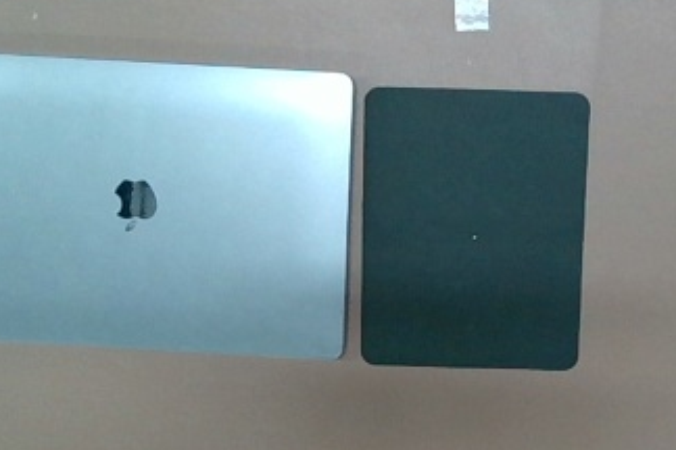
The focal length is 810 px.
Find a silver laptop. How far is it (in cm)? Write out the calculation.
Position in the image: (128, 203)
Opposite edges: (130, 346), (145, 63)
Apparent span = √((145 - 130)² + (346 - 63)²) = 283 px
True span ≈ 21.0 cm
Distance from the camera = focal length × true span / apparent span = 810 × 21.0 / 283 = 60.1 cm
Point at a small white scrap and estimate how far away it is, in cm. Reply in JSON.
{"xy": [470, 3], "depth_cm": 57.7}
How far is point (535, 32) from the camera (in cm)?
57.9
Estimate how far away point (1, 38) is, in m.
0.580
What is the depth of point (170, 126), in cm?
58.1
